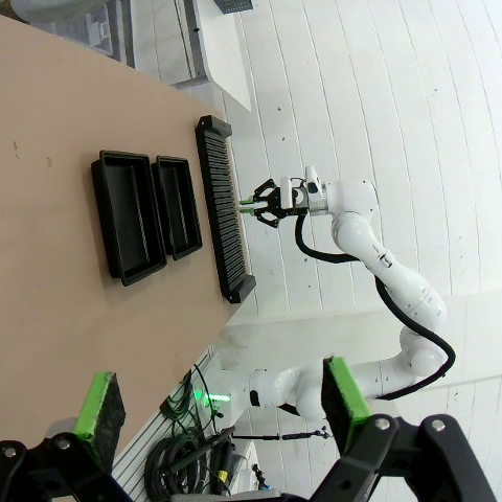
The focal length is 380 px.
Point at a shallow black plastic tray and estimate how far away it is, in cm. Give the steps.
Pixel: (122, 175)
Edges: (118, 152), (139, 279)
Span in the image = sqrt((139 - 118)**2 + (279 - 152)**2) = 129 px
Real span ~ 19.1 cm
Distance = focal length * real span / span in the image = 380 * 19.1 / 129 = 56.3 cm
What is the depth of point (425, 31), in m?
1.701
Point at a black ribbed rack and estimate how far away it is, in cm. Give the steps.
Pixel: (236, 282)
Edges: (210, 116), (240, 302)
Span in the image = sqrt((240 - 210)**2 + (302 - 116)**2) = 188 px
Real span ~ 47.6 cm
Distance = focal length * real span / span in the image = 380 * 47.6 / 188 = 96.2 cm
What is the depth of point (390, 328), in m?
1.959
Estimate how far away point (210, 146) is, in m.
0.928
